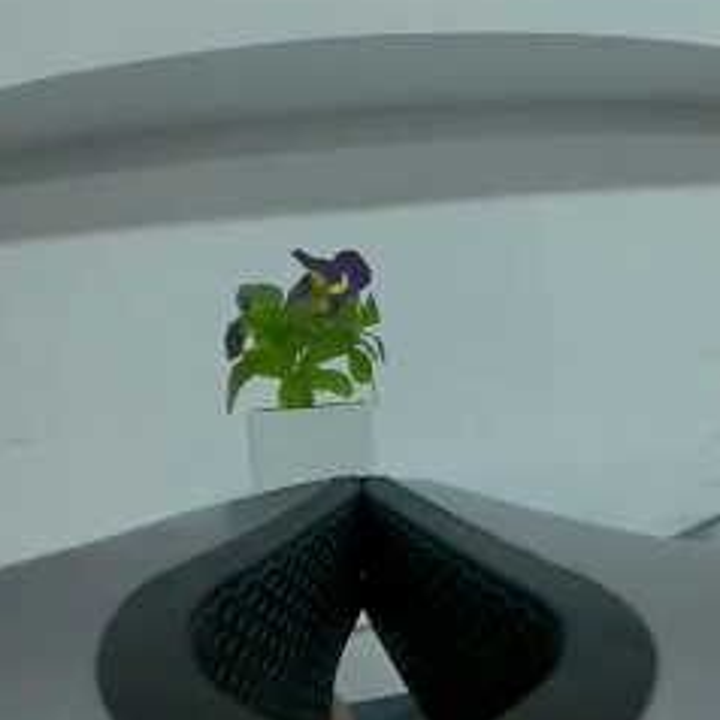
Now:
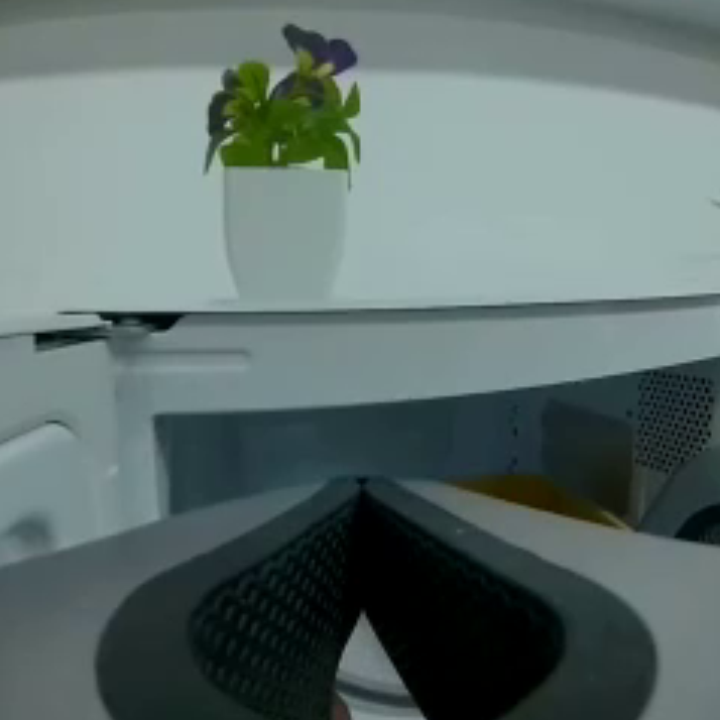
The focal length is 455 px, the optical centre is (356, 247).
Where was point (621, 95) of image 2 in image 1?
[642, 192]
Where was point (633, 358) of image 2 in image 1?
hidden
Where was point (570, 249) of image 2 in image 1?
[609, 363]
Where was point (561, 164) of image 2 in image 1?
[590, 276]
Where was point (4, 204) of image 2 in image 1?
[36, 364]
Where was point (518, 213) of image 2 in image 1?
[552, 334]
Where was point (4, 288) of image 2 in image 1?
[41, 448]
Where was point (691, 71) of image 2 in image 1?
[708, 151]
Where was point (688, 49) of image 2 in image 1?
[701, 129]
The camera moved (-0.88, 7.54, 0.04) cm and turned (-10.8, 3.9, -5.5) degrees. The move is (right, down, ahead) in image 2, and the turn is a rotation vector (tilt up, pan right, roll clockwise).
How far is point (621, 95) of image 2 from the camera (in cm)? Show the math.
Same point in image 1: (642, 192)
Lens distortion: too large to triangulate
Estimated depth: about 65.0 cm
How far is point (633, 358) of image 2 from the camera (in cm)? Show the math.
Same point in image 1: hidden, so can't triangulate
Estimated depth: about 17.6 cm
